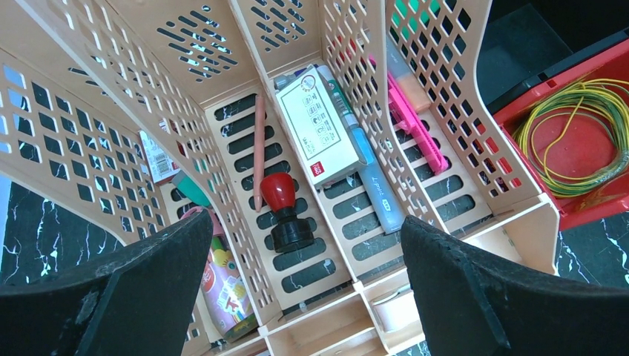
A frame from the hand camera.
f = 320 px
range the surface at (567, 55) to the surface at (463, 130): 18.3 centimeters
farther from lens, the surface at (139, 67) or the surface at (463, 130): The surface at (463, 130)
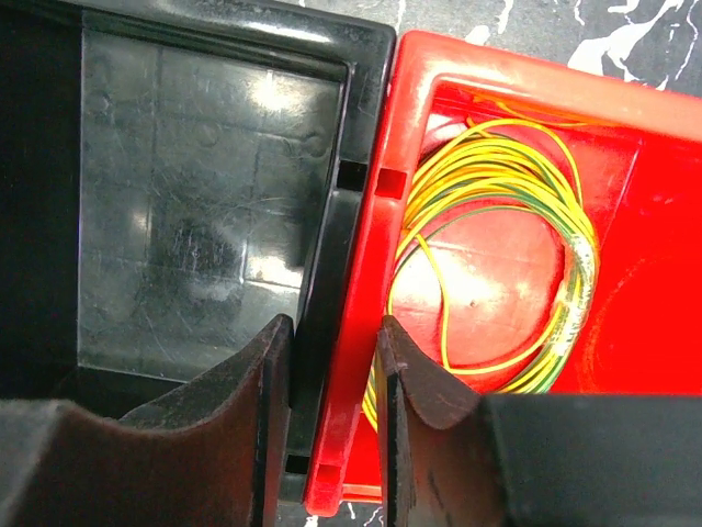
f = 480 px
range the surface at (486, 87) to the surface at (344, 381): 8.6 centimeters
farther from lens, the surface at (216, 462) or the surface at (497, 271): The surface at (497, 271)
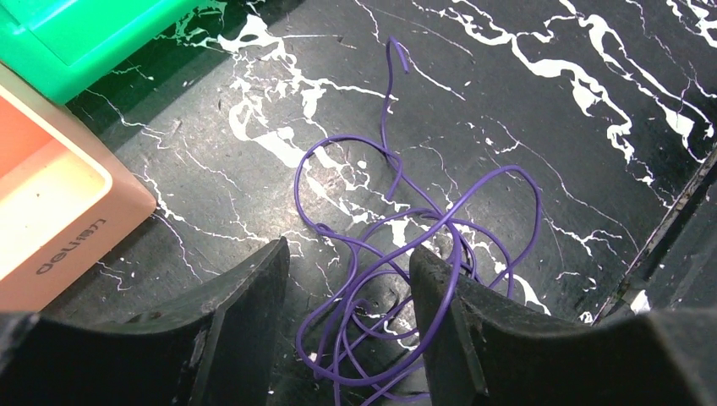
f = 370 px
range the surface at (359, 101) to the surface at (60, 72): 13.5 centimeters
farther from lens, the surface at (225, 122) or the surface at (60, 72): The surface at (225, 122)
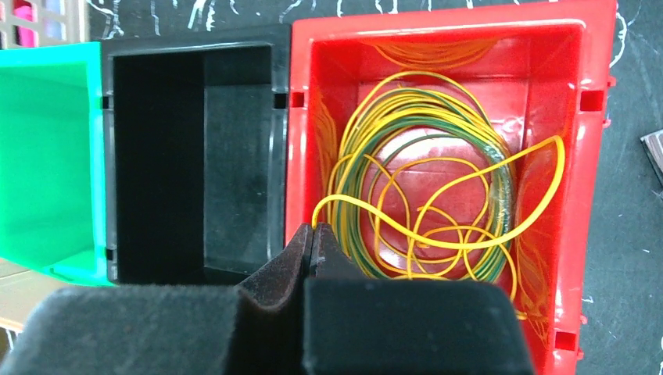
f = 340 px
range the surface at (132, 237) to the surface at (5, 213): 12.0 centimeters
